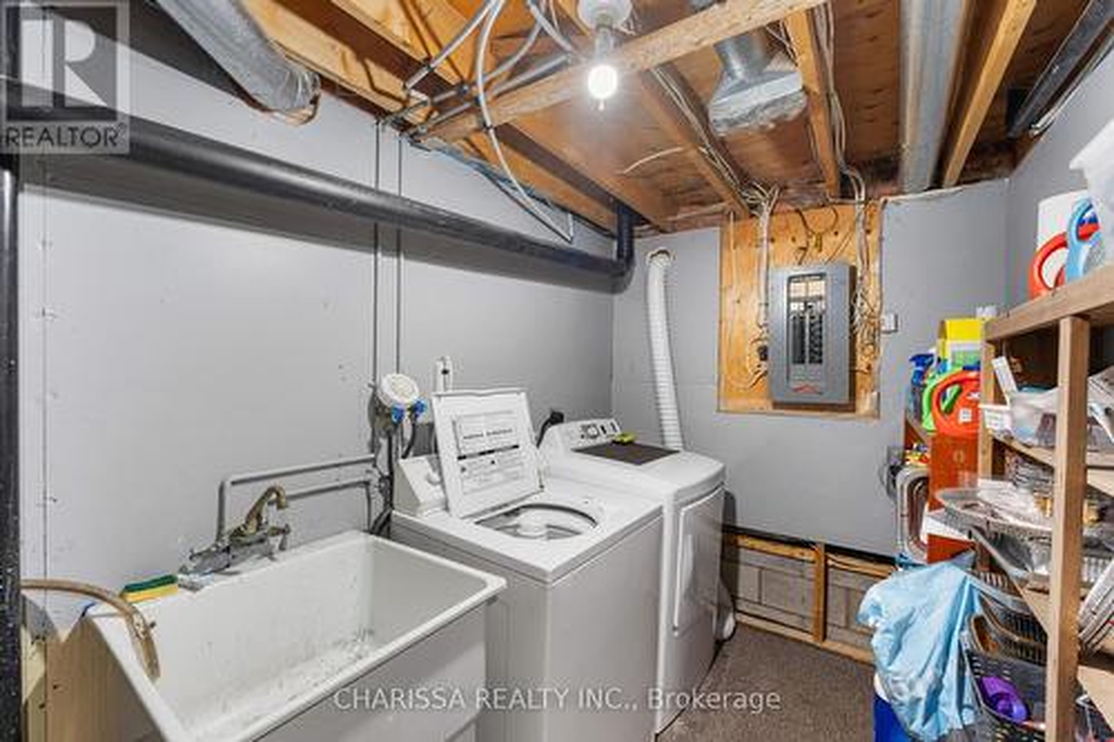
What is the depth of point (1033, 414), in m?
0.987
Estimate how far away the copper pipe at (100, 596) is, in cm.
106.3
